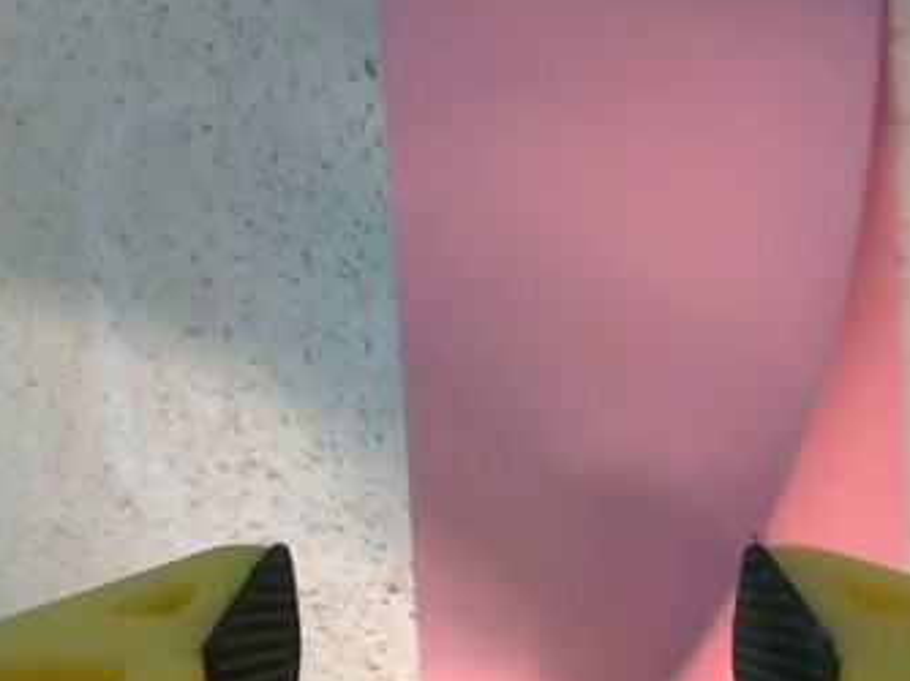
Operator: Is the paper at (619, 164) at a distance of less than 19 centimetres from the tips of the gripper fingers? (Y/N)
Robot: Y
